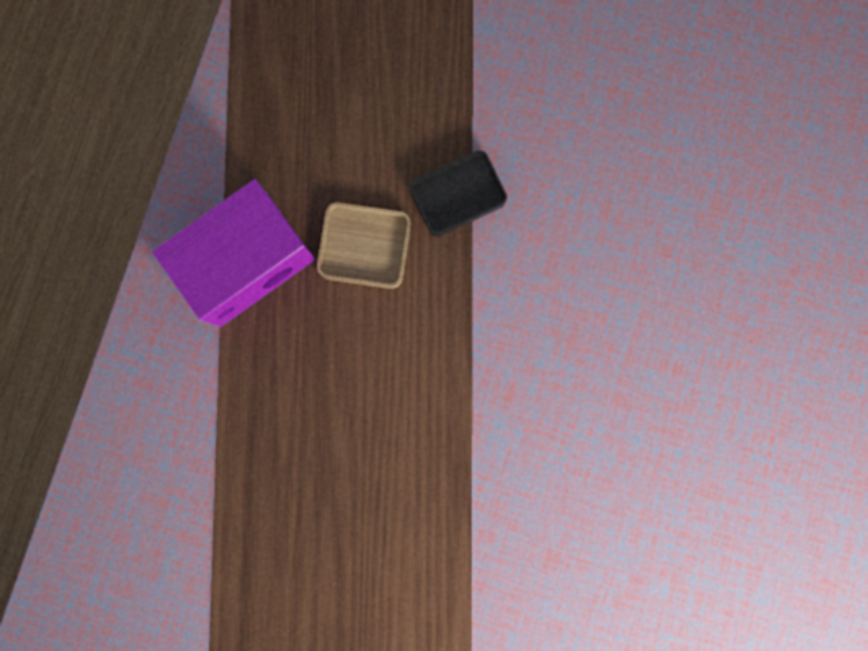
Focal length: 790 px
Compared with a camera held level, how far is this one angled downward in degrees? 84
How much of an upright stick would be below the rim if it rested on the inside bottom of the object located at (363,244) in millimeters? 8
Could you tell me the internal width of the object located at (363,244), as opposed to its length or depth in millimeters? 59
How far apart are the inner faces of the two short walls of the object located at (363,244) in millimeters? 66
